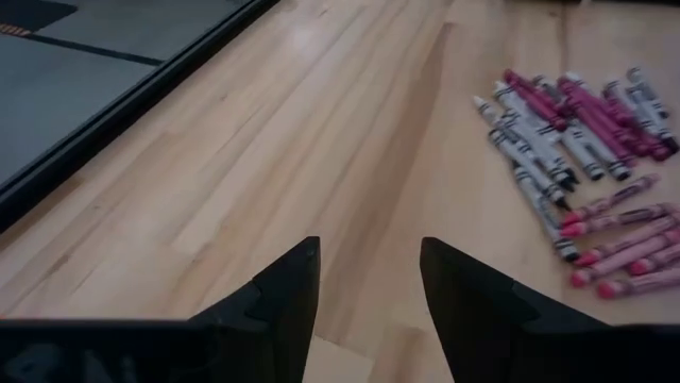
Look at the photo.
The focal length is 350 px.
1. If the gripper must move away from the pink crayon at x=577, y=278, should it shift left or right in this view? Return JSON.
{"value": "left"}
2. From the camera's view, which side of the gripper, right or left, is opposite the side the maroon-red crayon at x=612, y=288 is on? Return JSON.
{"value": "left"}
